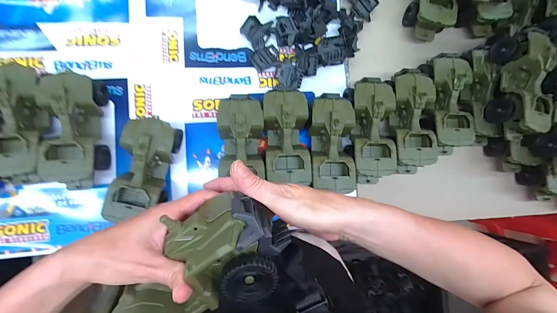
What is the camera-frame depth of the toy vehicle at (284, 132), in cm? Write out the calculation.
Edge pixels: (285, 90), (289, 182)
Real size across the view ≈ 17.1 cm
Size in pixels = sqrt((289 - 285)^2 + (182 - 90)^2) = 92 px
Focal length ≈ 270 px
Distance from the camera = focal length * real size / size in pixels = 270 * 17.1 / 92 = 50.2 cm
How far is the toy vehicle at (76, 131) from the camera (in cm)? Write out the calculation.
Edge pixels: (71, 72), (74, 189)
Real size across the view ≈ 19.6 cm
Size in pixels = sqrt((74 - 71)^2 + (189 - 72)^2) = 117 px
Distance from the camera = focal length * real size / size in pixels = 270 * 19.6 / 117 = 45.2 cm
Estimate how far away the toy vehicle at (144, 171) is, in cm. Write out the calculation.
Edge pixels: (157, 117), (115, 223)
Real size across the view ≈ 19.5 cm
Size in pixels = sqrt((157 - 115)^2 + (223 - 117)^2) = 114 px
Distance from the camera = focal length * real size / size in pixels = 270 * 19.5 / 114 = 46.2 cm
